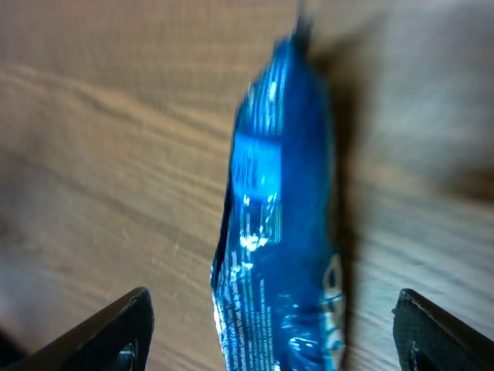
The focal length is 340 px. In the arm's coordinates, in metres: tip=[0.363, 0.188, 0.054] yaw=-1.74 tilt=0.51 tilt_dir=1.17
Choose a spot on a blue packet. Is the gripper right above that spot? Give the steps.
Blue packet: pixel (276, 267)
Going straight down, the gripper lands at: (314, 255)
Error right in the picture ~ -0.011 m
Error up in the picture ~ -0.004 m
Picture right, in the arm's axes = (cos(yaw), sin(yaw)) = (cos(-1.74), sin(-1.74)) = (-0.168, -0.986)
Picture up, in the arm's axes = (-sin(yaw), cos(yaw)) = (0.986, -0.168)
Move = error right * picture right + error up * picture up = -0.011 * (-0.168, -0.986) + (-0.004) * (0.986, -0.168) = (-0.002, 0.012) m
Goal = tip + move = (0.363, 0.188) + (-0.002, 0.012) = (0.361, 0.200) m
Distance to move = sqrt((-0.002)**2 + 0.012**2) = 0.012 m
Lined up (within 0.02 m)? 0.012 < 0.02, so yes
